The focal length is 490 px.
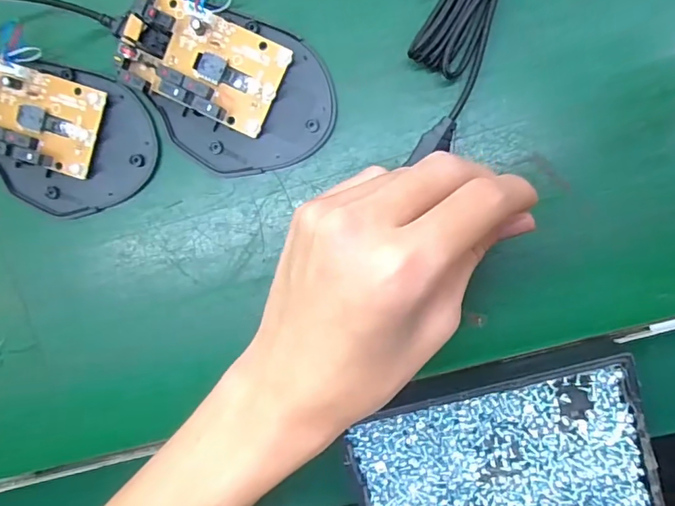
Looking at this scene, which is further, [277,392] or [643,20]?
[643,20]

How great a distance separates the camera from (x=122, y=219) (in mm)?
251

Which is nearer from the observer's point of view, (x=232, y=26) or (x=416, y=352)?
(x=416, y=352)

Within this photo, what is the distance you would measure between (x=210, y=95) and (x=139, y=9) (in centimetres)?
5.0

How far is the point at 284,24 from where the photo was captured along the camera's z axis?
23.1cm

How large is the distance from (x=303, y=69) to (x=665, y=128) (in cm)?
16.9

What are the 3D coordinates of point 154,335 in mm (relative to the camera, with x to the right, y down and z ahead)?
(-97, 44, 263)

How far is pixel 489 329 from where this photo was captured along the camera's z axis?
9.31 inches

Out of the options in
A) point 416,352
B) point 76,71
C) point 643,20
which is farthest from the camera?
point 76,71

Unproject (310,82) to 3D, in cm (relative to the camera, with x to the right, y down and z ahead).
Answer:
(-1.3, -8.0, 23.3)

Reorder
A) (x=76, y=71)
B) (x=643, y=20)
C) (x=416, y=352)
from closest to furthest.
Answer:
(x=416, y=352), (x=643, y=20), (x=76, y=71)

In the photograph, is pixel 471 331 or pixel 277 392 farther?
pixel 471 331

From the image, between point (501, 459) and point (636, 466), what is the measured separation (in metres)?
0.059

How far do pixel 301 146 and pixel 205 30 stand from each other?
0.225 feet

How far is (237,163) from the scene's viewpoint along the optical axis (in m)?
0.240

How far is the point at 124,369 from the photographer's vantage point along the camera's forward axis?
268 millimetres

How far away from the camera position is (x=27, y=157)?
0.236m

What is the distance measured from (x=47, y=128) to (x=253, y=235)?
11.2 cm

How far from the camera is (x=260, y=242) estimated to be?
0.244 m

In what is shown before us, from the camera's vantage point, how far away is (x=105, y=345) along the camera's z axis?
10.53 inches

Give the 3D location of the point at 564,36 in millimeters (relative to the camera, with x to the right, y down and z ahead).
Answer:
(103, -98, 220)

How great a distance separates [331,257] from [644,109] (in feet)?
0.550

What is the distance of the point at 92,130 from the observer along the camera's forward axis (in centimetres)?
24.1
